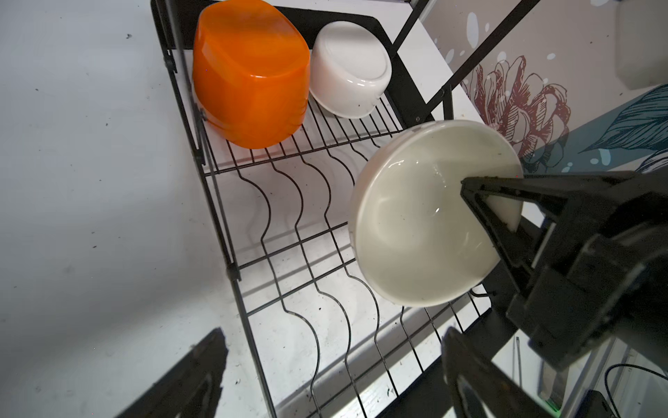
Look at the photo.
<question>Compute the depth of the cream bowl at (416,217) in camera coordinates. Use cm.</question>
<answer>Around 19.0 centimetres.</answer>
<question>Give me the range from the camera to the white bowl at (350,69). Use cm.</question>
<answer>Around 27.0 centimetres.</answer>
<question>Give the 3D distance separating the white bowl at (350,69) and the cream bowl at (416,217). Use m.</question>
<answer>Around 0.180 metres.</answer>
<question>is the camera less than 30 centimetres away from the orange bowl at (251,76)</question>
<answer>Yes.</answer>
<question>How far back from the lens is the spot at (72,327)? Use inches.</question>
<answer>Around 6.9 inches.</answer>
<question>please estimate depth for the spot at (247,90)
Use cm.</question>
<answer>Around 19.6 centimetres.</answer>
